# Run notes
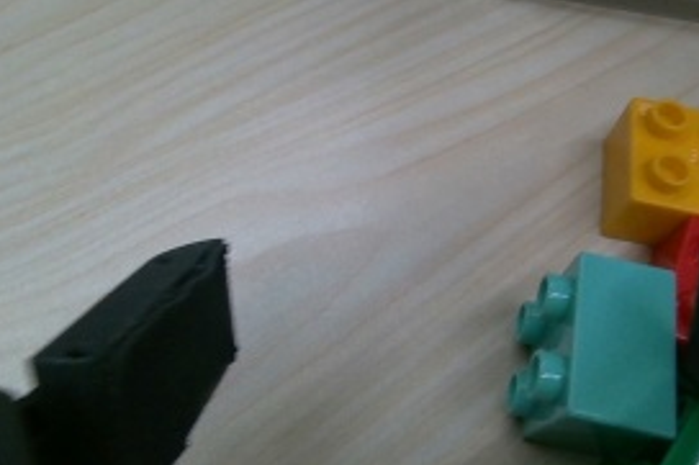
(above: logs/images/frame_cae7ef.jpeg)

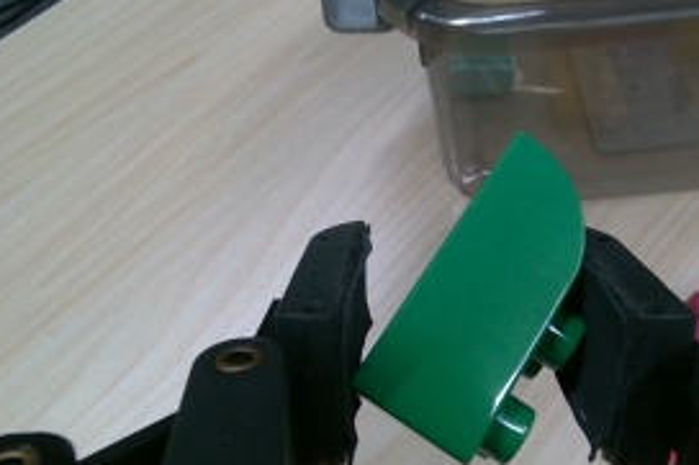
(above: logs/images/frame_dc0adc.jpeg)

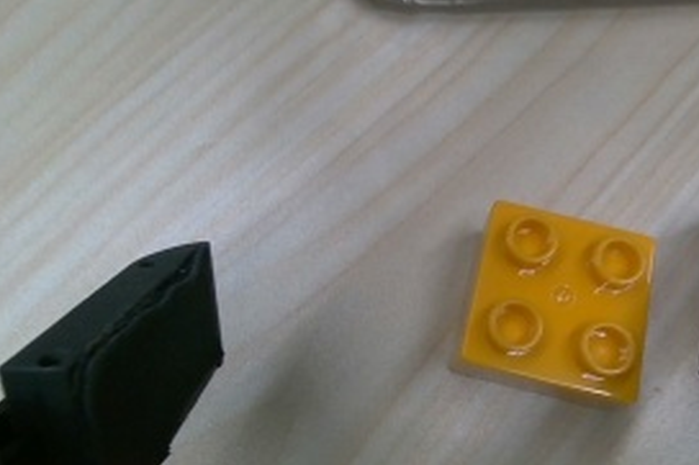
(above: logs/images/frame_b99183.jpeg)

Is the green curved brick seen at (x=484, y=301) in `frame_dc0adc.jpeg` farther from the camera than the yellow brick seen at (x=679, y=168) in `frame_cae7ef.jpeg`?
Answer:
no
